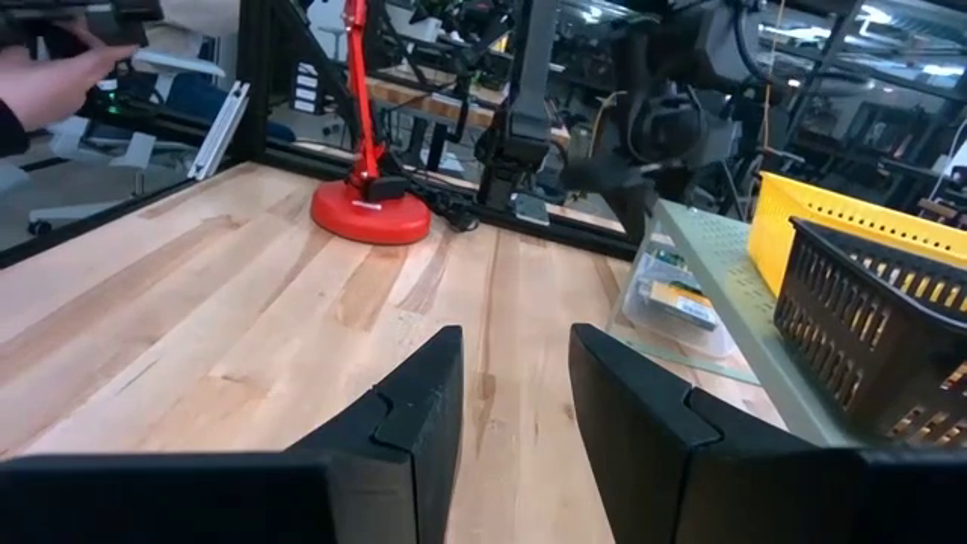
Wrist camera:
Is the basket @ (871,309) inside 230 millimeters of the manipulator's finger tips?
Yes

